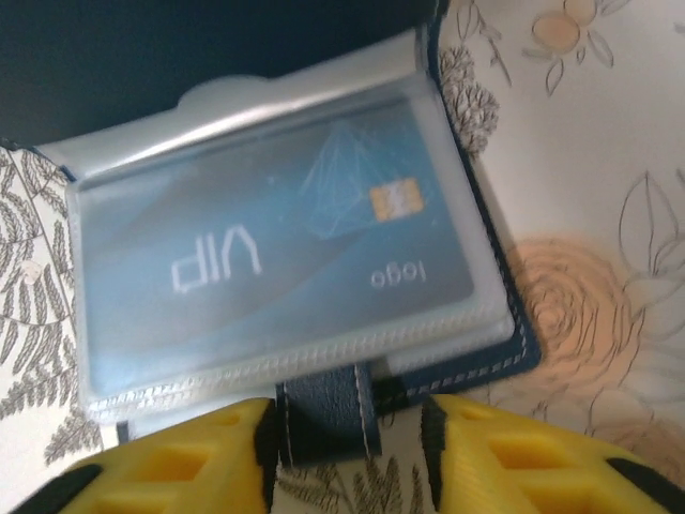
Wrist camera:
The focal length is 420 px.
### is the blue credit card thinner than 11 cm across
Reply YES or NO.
YES

